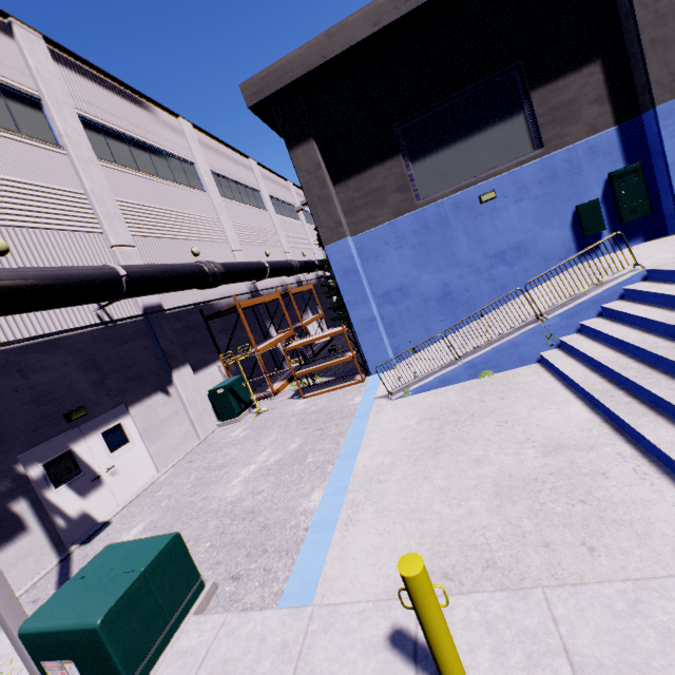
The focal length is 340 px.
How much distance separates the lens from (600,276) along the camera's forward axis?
8.66 meters

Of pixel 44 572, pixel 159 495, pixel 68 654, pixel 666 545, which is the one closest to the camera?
pixel 666 545

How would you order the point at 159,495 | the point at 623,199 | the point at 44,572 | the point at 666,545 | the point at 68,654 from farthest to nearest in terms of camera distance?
the point at 623,199 → the point at 159,495 → the point at 44,572 → the point at 68,654 → the point at 666,545

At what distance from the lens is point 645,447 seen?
457 cm

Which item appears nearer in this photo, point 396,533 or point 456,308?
point 396,533

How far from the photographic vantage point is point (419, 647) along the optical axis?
3.19 meters

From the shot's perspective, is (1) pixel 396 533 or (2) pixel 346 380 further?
(2) pixel 346 380

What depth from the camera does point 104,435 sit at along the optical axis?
9.67m

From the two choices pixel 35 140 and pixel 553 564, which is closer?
pixel 553 564

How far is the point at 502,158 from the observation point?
35.3ft

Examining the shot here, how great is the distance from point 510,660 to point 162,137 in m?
21.1

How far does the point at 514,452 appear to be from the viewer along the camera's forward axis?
551 cm

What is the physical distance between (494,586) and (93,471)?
9937 mm

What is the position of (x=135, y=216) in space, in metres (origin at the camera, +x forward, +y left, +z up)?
(13.23, 7.92, 4.73)

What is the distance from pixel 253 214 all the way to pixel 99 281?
16.2 metres

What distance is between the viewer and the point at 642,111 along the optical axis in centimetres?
956

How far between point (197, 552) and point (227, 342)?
36.5 feet

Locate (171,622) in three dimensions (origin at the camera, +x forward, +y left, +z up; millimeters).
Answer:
(4344, 2138, -3672)

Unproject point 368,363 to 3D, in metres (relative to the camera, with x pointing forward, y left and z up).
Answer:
(12.65, -1.17, -0.97)

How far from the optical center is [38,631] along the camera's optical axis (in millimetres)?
3883

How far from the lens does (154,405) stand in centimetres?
1138

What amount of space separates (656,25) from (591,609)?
1346 centimetres

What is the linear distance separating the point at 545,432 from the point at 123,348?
1179 cm
